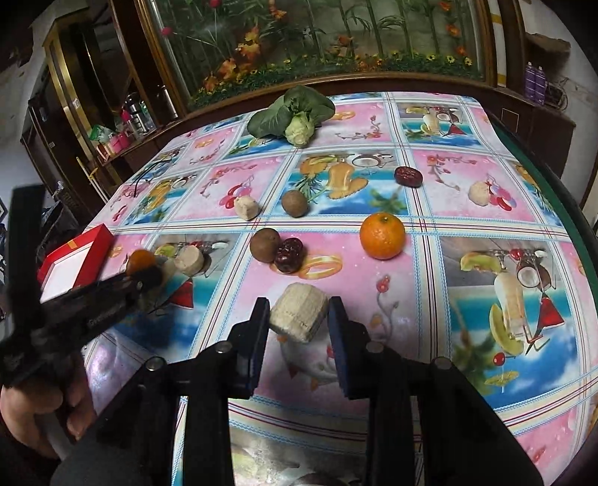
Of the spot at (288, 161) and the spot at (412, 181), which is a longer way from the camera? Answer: spot at (288, 161)
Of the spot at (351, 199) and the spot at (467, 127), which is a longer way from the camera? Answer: spot at (467, 127)
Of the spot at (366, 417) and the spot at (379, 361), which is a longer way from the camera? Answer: spot at (366, 417)
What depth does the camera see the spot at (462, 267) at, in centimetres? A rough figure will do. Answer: 13
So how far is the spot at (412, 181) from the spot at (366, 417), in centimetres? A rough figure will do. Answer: 19
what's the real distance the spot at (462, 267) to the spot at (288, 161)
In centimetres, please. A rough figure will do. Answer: 23
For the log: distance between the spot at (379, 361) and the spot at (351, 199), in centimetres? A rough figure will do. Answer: 16
